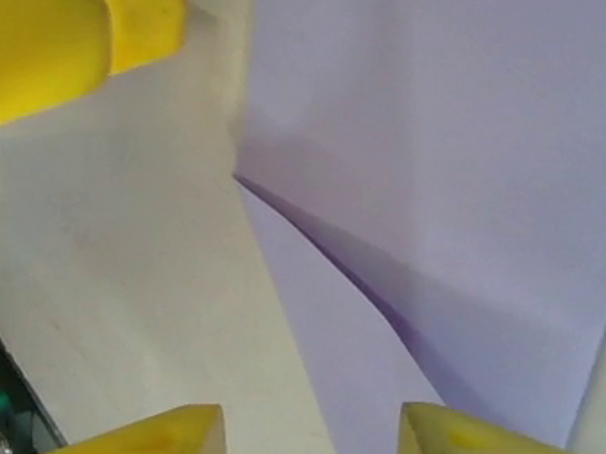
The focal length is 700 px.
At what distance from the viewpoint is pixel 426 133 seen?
13.1 cm

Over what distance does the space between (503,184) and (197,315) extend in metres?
0.116

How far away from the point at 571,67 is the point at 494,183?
2.4cm

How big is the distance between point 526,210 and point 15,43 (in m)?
0.084

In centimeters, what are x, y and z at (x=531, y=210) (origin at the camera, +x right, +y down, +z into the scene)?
(3.8, -0.3, 11.7)

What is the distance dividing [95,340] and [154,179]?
0.090m

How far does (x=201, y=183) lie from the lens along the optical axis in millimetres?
195

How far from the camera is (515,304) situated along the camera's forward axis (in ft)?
0.403

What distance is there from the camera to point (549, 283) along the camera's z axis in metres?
0.117

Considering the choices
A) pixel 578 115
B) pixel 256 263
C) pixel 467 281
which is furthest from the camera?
pixel 256 263

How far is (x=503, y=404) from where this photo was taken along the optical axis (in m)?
0.129

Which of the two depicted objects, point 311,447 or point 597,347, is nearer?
point 597,347

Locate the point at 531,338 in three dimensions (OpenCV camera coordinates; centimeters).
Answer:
(3.9, 1.9, 12.2)

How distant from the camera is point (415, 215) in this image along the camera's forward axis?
0.450 ft

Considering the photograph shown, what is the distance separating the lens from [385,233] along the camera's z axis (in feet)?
0.474

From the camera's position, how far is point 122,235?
0.240m

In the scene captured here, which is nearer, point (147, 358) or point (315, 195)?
point (315, 195)

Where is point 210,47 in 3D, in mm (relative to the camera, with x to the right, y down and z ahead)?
(-24, -47, 180)

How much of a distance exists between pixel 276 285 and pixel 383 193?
46 millimetres

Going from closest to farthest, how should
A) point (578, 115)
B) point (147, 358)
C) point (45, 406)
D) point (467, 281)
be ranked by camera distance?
1. point (578, 115)
2. point (467, 281)
3. point (147, 358)
4. point (45, 406)

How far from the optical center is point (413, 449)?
3.30 inches

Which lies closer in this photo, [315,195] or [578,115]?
[578,115]

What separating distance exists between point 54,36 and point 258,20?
0.070m
